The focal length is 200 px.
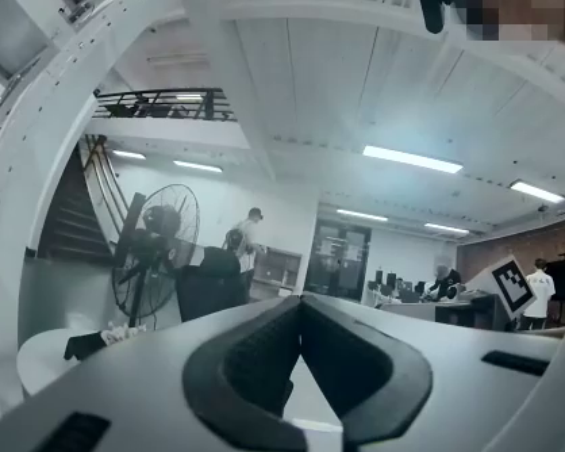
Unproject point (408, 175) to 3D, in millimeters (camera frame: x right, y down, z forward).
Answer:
(2129, -803, 2994)

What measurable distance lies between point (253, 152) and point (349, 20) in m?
2.346

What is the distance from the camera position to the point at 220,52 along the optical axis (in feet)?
4.407

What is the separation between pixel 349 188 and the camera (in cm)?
415.5

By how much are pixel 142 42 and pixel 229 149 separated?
5909mm

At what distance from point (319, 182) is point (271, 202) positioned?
110.8 centimetres

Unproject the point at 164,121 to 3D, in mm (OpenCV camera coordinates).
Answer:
(-2321, -1935, 3316)

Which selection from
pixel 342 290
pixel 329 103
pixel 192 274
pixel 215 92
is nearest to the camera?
pixel 192 274

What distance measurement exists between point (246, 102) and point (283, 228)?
254.0 centimetres

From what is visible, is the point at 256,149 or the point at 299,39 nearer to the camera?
the point at 299,39

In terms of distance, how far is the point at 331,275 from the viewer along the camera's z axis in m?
5.759

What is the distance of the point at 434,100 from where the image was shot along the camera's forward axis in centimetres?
145.8

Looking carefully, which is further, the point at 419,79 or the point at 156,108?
the point at 156,108

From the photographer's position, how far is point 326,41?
4.046 feet

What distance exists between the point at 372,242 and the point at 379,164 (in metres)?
3.266

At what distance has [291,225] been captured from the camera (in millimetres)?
4071

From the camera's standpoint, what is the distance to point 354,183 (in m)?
3.810

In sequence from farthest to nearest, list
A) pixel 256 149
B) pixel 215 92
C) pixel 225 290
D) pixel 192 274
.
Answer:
pixel 215 92, pixel 256 149, pixel 225 290, pixel 192 274

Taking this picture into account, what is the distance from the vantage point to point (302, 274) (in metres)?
3.911

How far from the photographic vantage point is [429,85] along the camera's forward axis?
1323mm

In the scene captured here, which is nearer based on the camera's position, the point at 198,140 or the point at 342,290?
the point at 198,140

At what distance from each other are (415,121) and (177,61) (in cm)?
727.8

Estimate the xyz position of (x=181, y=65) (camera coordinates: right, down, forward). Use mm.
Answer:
(-3504, -5203, 5194)
